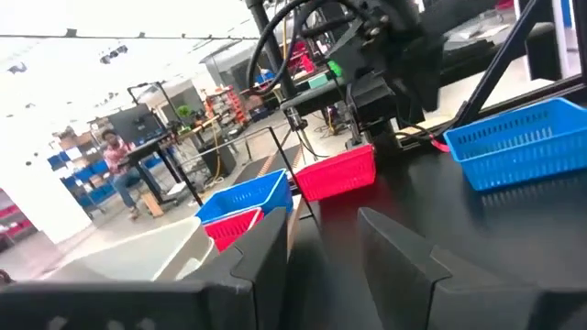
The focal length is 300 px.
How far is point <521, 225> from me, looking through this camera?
0.32 m
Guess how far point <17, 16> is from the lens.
2.83 m
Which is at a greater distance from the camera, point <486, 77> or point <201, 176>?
Point <201, 176>
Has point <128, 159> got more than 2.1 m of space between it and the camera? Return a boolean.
True
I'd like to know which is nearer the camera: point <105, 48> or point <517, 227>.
Point <517, 227>
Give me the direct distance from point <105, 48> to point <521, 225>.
4.42 m
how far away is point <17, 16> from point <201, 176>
2.34 m
